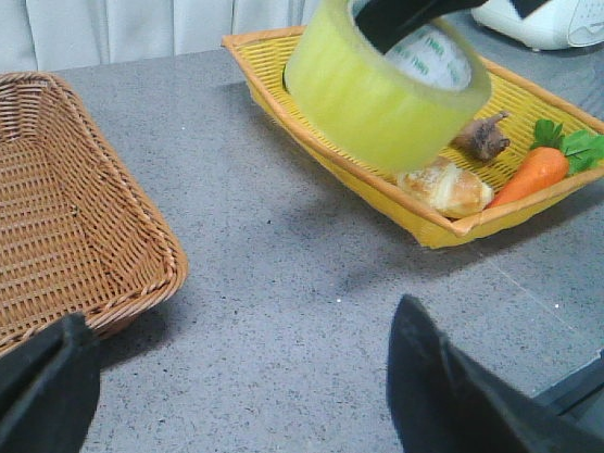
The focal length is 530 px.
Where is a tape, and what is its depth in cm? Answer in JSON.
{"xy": [390, 109], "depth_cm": 26.3}
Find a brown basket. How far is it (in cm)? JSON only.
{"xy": [33, 227], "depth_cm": 44.5}
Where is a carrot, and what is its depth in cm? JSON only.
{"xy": [556, 156], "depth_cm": 52.8}
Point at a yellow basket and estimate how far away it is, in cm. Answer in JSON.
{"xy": [262, 53], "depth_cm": 65.0}
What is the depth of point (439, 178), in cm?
47.0
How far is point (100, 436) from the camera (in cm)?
32.8
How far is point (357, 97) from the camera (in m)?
0.266
